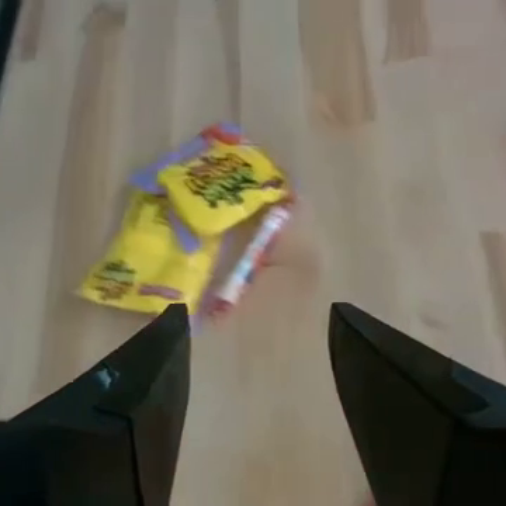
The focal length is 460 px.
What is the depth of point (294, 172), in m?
0.279
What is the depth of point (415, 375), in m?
0.072
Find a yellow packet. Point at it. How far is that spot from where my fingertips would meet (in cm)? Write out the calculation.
Where the fingertips would meet: pixel (273, 327), depth ~ 10.9 cm
Yellow packet: pixel (148, 276), depth ~ 25.1 cm
Ahead = object depth - fingertip depth = 25.1 - 10.9 = 14.2 cm
Right of the fingertips ~ -5.5 cm
Down from the fingertips ~ -0.4 cm
Total distance = sqrt(ahead**2 + right**2 + down**2) = sqrt(14.2**2 + (-5.5)**2 + (-0.4)**2) = 15.2 cm
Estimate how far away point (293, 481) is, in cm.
21.5
